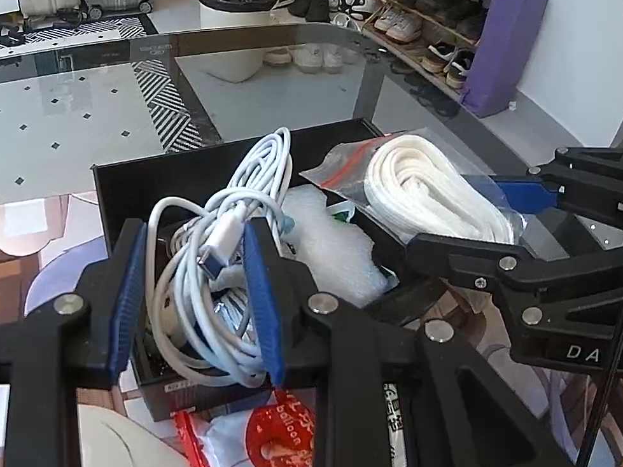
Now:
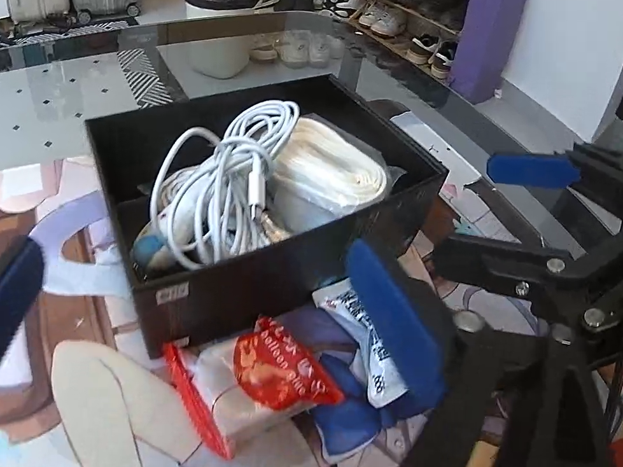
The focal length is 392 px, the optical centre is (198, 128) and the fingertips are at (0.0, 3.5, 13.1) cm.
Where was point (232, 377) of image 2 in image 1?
[243, 451]
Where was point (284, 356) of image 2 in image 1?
[298, 432]
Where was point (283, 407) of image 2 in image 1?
out of view
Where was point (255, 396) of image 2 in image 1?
out of view
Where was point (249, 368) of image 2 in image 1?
[262, 444]
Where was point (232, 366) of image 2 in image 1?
[244, 441]
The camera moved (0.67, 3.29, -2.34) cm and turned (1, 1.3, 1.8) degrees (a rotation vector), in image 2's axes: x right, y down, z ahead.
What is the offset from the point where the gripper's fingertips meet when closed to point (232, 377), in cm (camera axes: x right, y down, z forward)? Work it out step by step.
Match in image 1: (243, 451)
Lens distortion: too large to triangulate
Estimated depth ≈ 14.7 cm
Right of the camera ≈ 1.5 cm
Down from the camera ≈ 11.0 cm
From the fingertips = (right, down, depth) - fingertips = (1.5, 11.0, 14.7) - (0.0, 3.5, 13.1) = (1.5, 7.5, 1.6) cm
Would closing now pinch that exact spot? no
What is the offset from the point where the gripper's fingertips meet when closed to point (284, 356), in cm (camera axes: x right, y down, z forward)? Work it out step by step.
Match in image 1: (298, 432)
Lens distortion: too large to triangulate
Estimated depth ≈ 15.3 cm
Right of the camera ≈ 3.9 cm
Down from the camera ≈ 10.4 cm
From the fingertips = (right, down, depth) - fingertips = (3.9, 10.4, 15.3) - (0.0, 3.5, 13.1) = (3.9, 6.9, 2.2) cm
Would closing now pinch that exact spot? no
